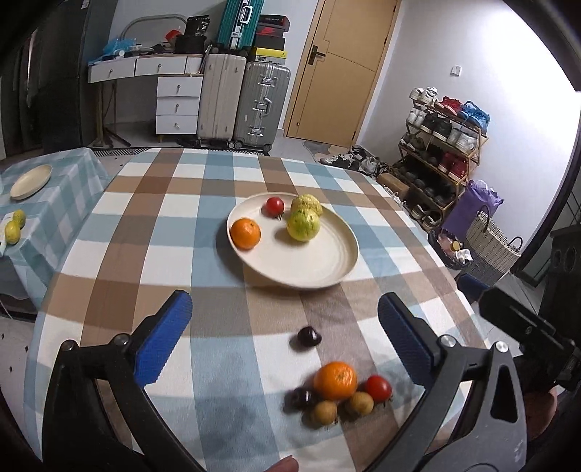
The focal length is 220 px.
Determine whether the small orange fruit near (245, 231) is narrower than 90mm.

yes

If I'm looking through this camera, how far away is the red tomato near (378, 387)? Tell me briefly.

Close to 168mm.

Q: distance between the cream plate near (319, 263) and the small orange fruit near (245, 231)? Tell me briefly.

They're about 117mm apart.

